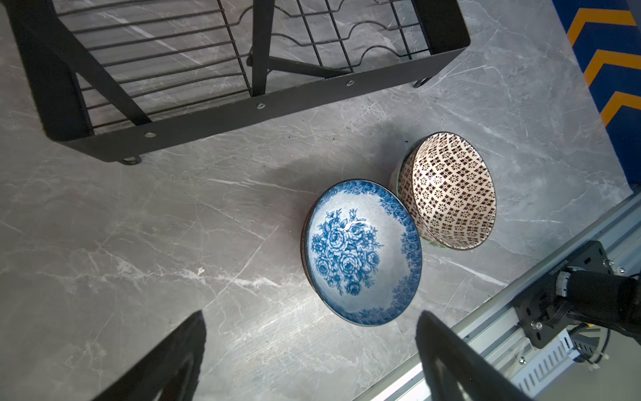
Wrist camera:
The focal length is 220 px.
**Question:** Bucketing x into two bins where bin 0 is the right half, which does the part of the dish rack at (148, 76) fall in, column 1 or column 0?
**Answer:** column 1

**Question:** If one sentence says the dish rack at (148, 76) is not left of centre and another says the dish rack at (148, 76) is not right of centre, which sentence is correct, the first or the second?
**Answer:** the second

